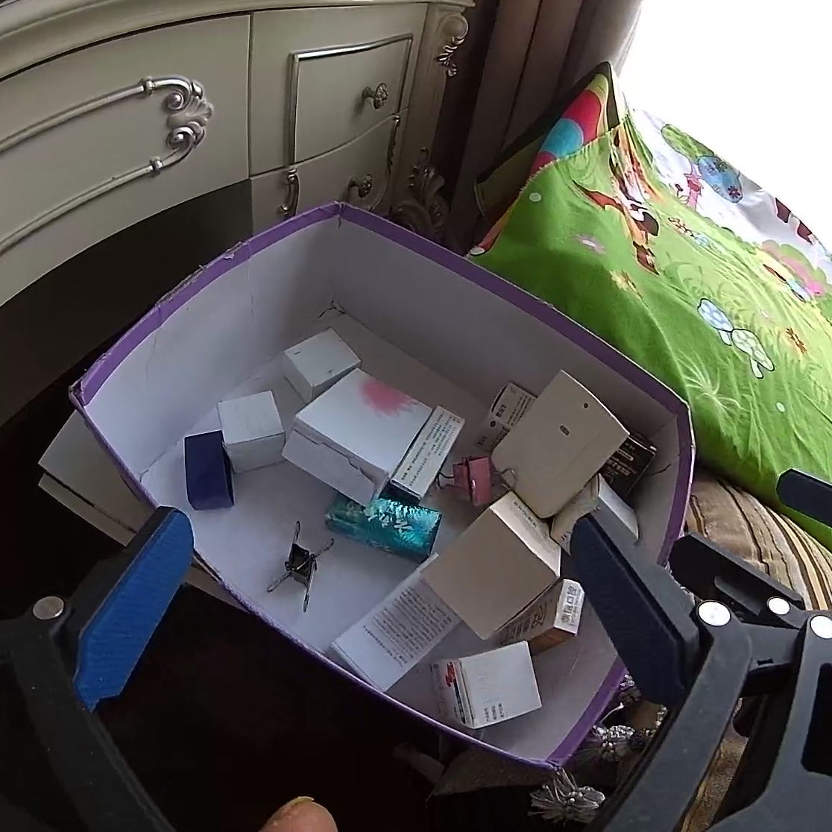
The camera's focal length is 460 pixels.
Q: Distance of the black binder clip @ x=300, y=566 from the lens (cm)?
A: 26 cm or so.
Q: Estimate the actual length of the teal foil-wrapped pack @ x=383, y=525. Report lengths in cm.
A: I'd say 7 cm.
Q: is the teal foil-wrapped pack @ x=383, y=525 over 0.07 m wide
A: no
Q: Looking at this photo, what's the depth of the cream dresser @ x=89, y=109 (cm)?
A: 21 cm from the camera.
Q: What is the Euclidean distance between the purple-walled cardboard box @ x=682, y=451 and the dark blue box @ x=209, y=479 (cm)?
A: It's about 31 cm.
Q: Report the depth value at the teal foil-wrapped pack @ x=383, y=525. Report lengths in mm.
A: Its depth is about 276 mm.
